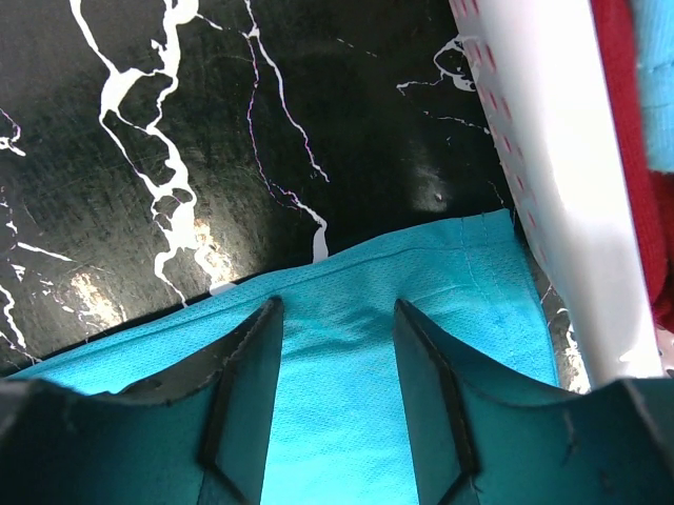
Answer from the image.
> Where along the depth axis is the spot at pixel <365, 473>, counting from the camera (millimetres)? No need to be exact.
180 millimeters
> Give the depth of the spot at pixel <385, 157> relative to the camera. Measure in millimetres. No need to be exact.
134 millimeters
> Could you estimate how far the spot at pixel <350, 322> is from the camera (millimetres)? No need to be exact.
153 millimeters
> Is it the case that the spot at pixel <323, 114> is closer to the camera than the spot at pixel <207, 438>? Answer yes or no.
no
